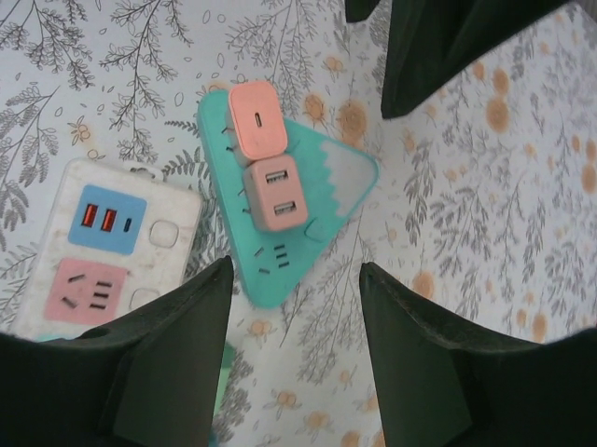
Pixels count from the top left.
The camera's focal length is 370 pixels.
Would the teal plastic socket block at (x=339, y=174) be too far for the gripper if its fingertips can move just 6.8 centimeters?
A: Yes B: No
A

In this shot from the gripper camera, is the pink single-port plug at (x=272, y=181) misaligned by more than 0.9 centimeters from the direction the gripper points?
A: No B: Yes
B

